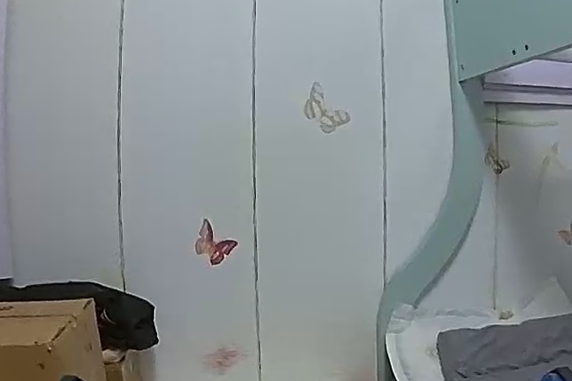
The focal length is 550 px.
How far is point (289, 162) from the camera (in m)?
1.594
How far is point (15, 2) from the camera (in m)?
1.380
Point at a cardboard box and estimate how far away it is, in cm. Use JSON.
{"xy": [123, 364], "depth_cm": 125.6}
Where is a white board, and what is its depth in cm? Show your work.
Location: (320, 7)
Edges: (256, 165), (382, 165)
Size in the image = 382 - 256 = 126 px
Physical size: about 37.7 cm
Distance from the camera = focal length * physical size / size in the image = 550 * 37.7 / 126 = 164.6 cm
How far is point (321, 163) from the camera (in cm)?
161.3
